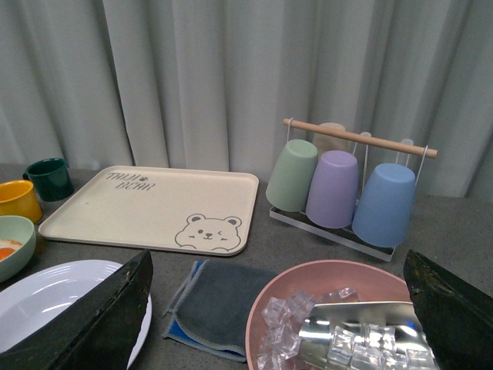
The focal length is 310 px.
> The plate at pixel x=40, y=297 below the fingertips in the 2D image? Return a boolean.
true
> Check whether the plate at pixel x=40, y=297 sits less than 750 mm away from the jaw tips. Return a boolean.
true
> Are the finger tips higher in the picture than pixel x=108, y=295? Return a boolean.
true
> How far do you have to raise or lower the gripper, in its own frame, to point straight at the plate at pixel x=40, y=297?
256 mm down
